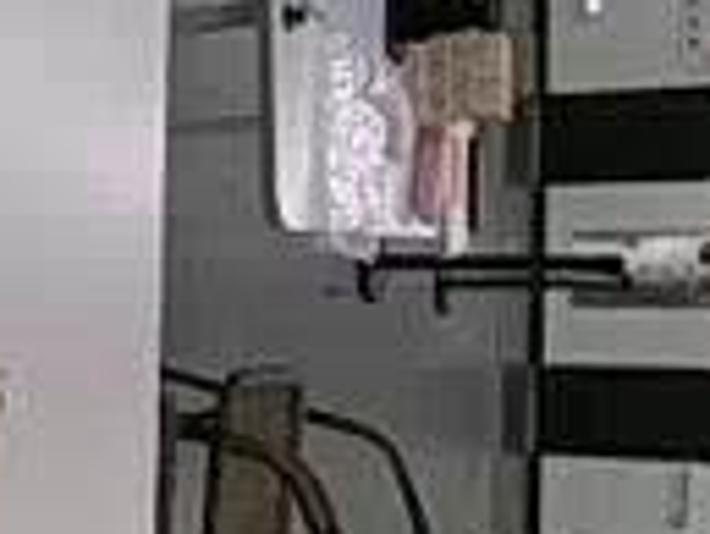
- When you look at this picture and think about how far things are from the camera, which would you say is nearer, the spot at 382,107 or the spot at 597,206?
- the spot at 382,107
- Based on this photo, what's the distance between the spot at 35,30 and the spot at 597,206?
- 962.0 centimetres
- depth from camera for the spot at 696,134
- 972.7 centimetres
